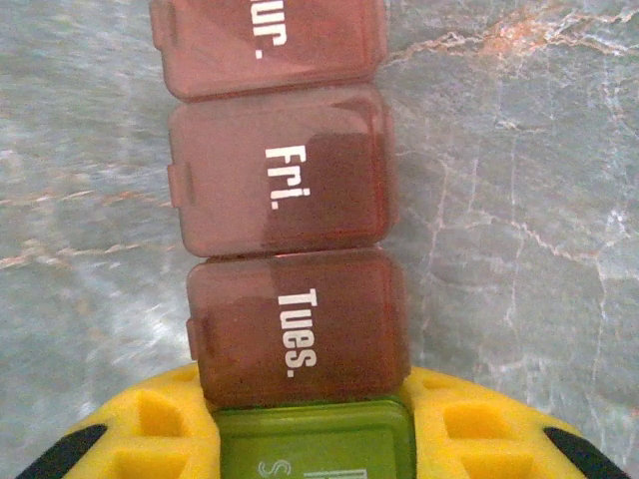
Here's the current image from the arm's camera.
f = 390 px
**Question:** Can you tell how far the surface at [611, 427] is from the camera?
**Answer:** 10 centimetres

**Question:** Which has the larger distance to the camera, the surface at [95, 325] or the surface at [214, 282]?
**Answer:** the surface at [95, 325]

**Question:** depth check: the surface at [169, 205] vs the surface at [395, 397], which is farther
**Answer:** the surface at [169, 205]

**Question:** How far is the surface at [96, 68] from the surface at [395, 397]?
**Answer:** 12 centimetres

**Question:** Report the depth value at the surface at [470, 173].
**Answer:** 10 centimetres

